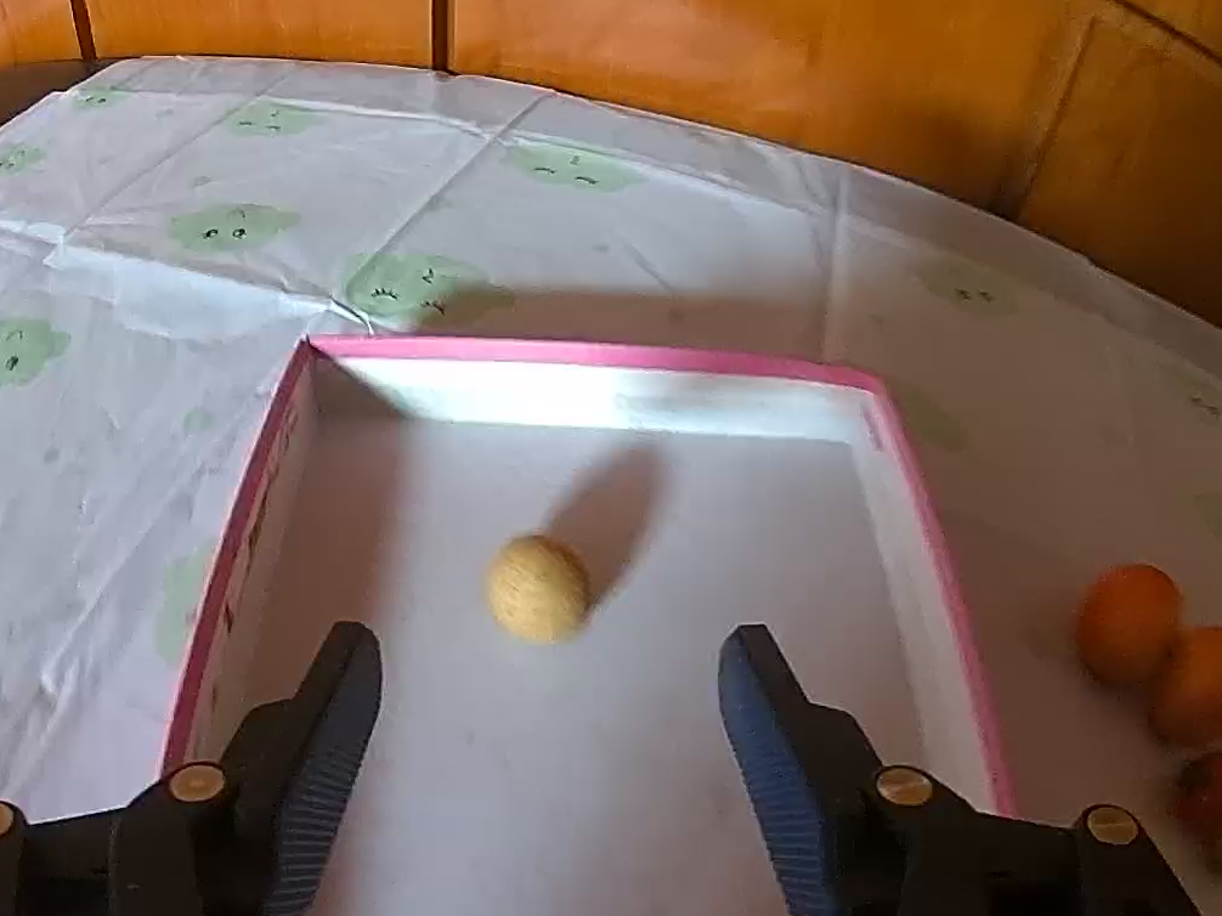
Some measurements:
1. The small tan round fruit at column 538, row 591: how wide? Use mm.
About 26 mm, judging by the image.
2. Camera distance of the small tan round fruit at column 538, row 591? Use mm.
Close to 177 mm.
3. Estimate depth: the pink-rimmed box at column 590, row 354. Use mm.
I'd estimate 225 mm.
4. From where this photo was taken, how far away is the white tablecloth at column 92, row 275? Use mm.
Around 290 mm.
